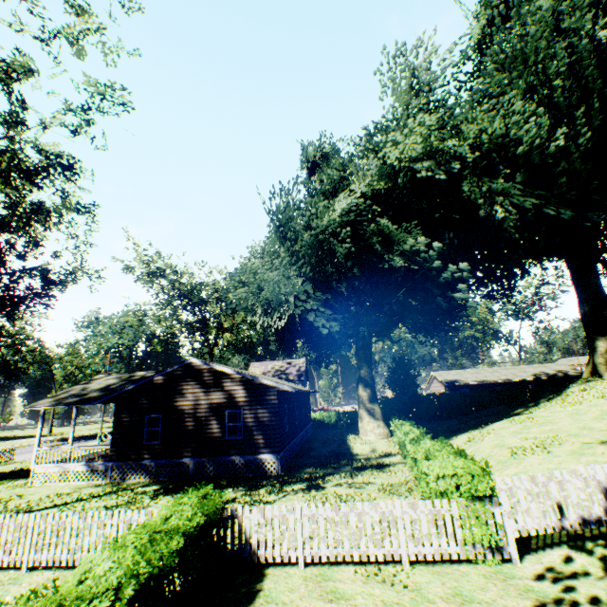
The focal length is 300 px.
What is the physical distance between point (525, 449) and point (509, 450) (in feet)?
2.08

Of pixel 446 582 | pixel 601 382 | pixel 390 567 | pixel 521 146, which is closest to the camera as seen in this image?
pixel 446 582

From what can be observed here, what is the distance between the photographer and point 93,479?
18.6m

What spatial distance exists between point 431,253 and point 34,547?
19.2m

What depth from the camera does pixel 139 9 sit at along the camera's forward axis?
13.0m

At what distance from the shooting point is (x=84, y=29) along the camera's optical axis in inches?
432

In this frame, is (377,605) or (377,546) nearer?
(377,605)

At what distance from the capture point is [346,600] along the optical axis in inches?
245

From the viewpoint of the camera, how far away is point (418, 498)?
456 inches

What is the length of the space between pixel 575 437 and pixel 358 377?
589 inches

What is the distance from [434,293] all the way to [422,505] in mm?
12514

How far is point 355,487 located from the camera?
13.7 m

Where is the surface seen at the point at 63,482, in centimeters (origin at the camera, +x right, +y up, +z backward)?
(-1456, -1082, -1838)

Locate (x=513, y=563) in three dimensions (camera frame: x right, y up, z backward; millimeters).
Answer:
(4870, -6035, -7035)

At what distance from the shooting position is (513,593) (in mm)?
6113

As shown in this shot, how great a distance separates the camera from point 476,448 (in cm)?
1499

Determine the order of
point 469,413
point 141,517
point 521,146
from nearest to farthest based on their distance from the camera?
point 141,517, point 521,146, point 469,413

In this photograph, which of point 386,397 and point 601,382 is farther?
point 386,397

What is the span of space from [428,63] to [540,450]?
21.6 m

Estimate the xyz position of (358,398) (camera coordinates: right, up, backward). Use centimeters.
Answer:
(474, -815, -2594)

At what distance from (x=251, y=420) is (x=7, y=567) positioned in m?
10.6

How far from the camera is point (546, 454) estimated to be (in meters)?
12.0
